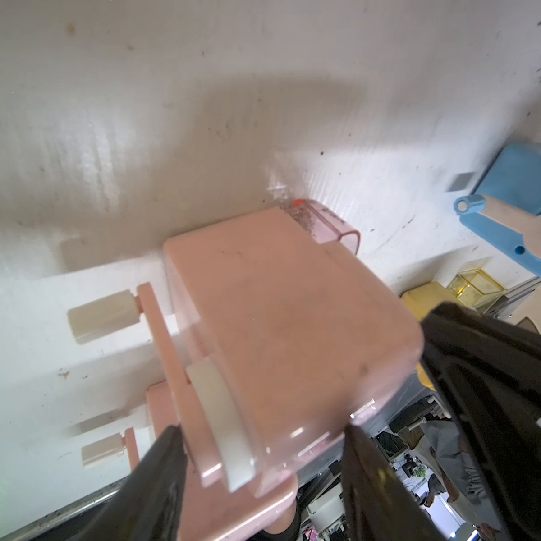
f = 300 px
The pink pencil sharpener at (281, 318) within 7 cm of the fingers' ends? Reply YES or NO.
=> YES
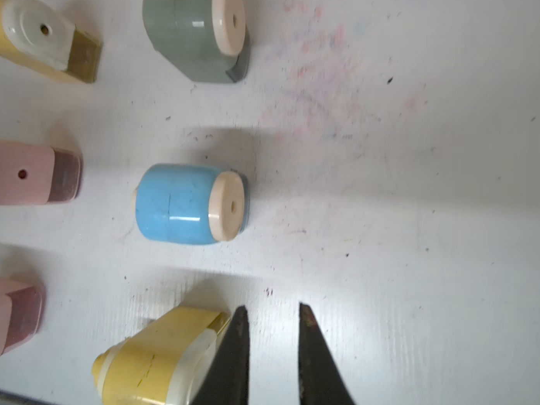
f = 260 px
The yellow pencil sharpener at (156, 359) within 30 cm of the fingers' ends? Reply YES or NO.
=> YES
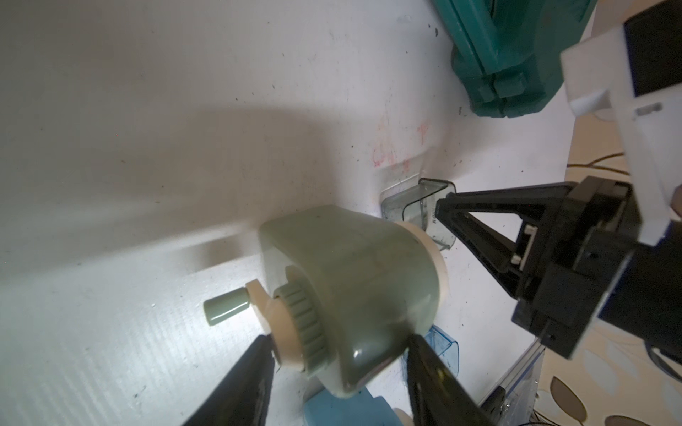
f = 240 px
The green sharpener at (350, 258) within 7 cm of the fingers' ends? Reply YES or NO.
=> YES
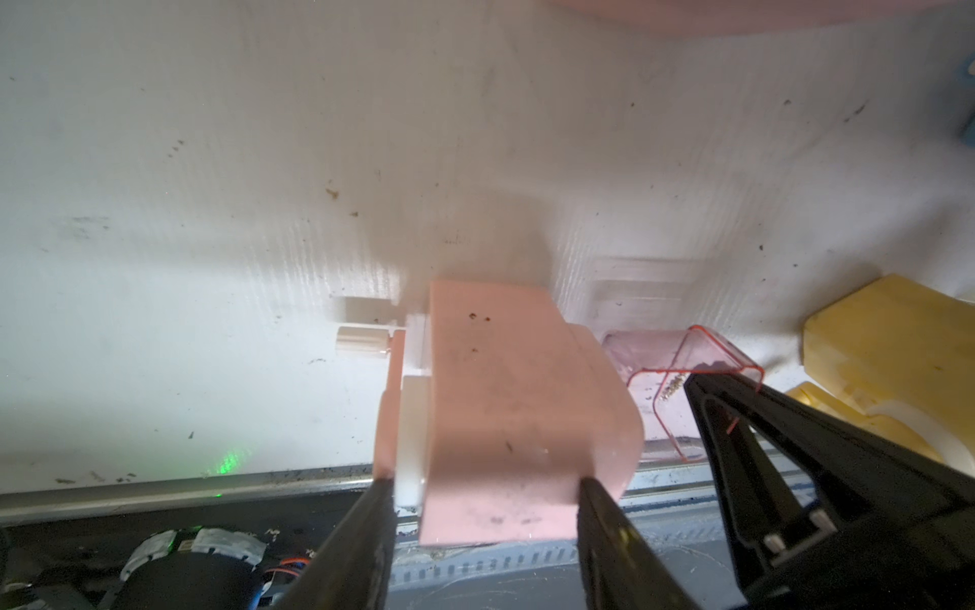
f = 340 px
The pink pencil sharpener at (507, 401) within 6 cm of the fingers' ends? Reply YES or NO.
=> YES
